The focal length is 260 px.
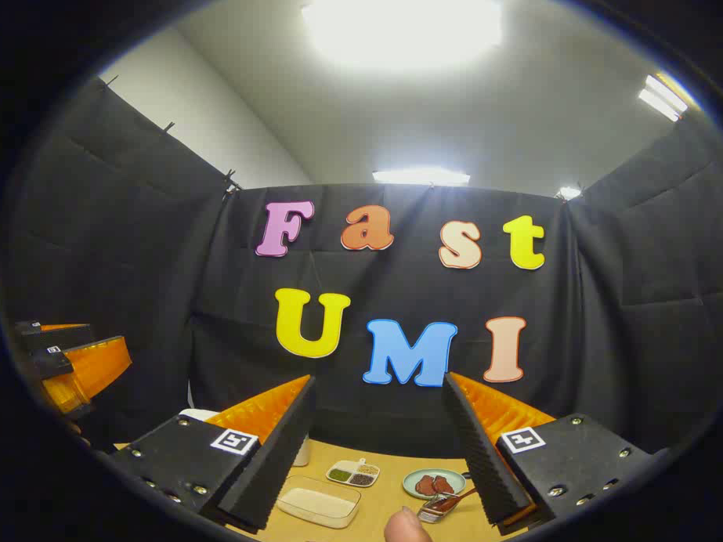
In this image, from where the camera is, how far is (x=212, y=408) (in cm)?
93.1

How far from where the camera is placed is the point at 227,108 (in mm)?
1792

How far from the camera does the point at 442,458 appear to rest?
0.74 metres

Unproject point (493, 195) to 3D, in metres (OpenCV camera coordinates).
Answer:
(0.653, -0.435, 1.091)

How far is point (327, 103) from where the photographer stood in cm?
195.5

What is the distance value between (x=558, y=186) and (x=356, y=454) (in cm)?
363.4

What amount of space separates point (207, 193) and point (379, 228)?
1.05 meters

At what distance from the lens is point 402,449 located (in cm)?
79.8

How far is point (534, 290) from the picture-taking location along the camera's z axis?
2.940 ft

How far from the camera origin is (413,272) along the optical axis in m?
1.01

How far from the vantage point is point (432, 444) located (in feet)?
2.56

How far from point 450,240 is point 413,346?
0.53m

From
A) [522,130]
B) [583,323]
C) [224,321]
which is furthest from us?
[522,130]

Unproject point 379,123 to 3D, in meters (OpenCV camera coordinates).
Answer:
(0.153, -1.719, 2.175)

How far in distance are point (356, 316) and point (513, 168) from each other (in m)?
2.75

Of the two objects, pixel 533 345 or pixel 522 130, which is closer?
pixel 533 345

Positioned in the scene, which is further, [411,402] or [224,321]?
[224,321]

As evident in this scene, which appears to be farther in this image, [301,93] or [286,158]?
[286,158]

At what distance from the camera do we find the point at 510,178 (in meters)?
2.53

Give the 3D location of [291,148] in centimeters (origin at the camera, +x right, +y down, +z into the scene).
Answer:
(-90.9, -172.9, 272.9)

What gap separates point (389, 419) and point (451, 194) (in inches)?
46.59

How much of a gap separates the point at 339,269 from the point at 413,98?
199.0cm

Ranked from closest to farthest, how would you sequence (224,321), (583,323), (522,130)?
1. (583,323)
2. (224,321)
3. (522,130)
